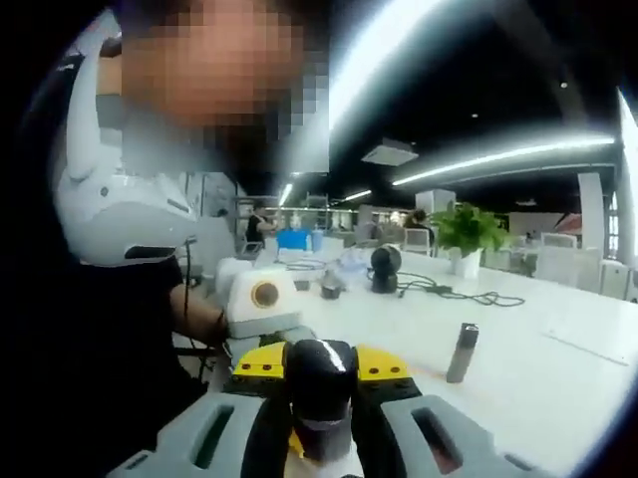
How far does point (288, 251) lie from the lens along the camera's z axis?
1.343 m

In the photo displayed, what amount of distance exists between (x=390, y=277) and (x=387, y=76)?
90.31 inches

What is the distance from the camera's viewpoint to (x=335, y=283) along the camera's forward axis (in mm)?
599

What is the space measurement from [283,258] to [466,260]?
89.8 cm

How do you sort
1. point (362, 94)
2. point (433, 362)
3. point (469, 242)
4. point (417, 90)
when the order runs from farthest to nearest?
point (362, 94), point (417, 90), point (469, 242), point (433, 362)

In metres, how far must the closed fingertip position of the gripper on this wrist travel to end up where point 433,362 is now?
0.223

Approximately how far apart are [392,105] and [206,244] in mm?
2678

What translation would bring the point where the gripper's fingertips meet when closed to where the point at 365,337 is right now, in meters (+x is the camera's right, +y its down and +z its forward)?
(0.054, 0.109, 0.223)

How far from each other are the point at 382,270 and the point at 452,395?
0.440m

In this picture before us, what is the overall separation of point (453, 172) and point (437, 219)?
3769mm

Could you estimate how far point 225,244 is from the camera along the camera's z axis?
4.427ft

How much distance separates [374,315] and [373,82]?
2.502 m

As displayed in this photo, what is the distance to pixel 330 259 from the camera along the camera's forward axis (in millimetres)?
1198

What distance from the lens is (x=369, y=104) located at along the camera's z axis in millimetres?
2326

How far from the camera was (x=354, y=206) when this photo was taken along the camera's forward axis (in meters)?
5.326

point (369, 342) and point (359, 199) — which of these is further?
point (359, 199)

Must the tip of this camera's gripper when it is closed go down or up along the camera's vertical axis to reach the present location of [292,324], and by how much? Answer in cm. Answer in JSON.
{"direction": "down", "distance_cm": 2.5}

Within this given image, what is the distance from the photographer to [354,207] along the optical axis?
17.468ft

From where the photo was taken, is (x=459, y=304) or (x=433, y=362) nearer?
(x=433, y=362)

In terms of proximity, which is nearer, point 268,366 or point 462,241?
point 268,366

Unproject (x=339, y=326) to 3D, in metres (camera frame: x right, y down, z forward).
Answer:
(0.021, 0.158, 0.395)

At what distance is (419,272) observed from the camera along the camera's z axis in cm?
86.9

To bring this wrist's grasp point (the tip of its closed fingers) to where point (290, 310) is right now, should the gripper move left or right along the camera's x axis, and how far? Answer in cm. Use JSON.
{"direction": "left", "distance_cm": 4.9}

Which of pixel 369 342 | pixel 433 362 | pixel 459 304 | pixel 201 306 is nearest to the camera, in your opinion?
pixel 433 362

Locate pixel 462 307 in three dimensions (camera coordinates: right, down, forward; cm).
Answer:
(34.1, 15.8, 44.9)

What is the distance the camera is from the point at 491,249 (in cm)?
66.0

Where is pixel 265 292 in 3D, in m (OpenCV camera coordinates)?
(-0.058, 0.044, 0.188)
